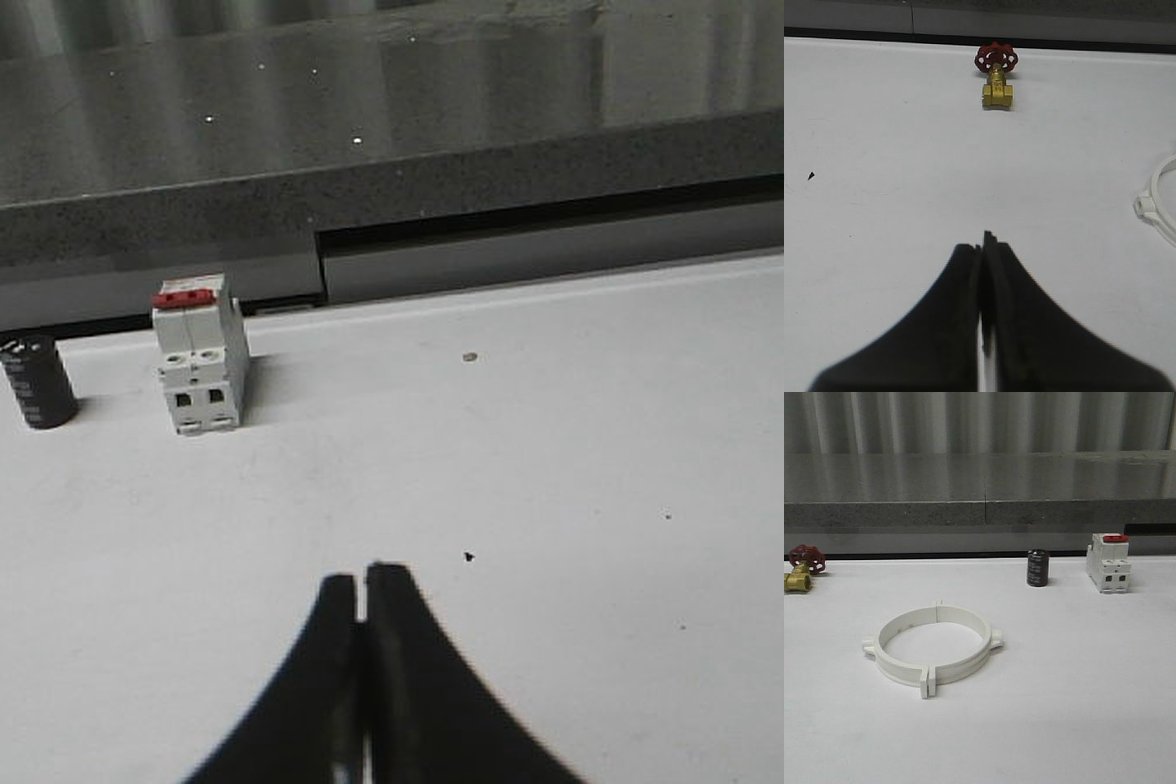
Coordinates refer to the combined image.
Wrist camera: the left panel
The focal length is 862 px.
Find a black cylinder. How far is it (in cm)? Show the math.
Position in the image: (36, 382)
Edges: (22, 338), (56, 426)
Span in pixels = sqrt((56 - 22)^2 + (426 - 338)^2) = 94 px
Real span: about 5.2 cm
Distance from the camera = focal length * real span / span in pixels = 862 * 5.2 / 94 = 47.7 cm
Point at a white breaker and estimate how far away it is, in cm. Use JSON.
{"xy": [201, 358], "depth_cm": 44.7}
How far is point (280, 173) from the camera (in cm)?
51.7
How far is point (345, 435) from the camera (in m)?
0.448
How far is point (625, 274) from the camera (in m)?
0.562
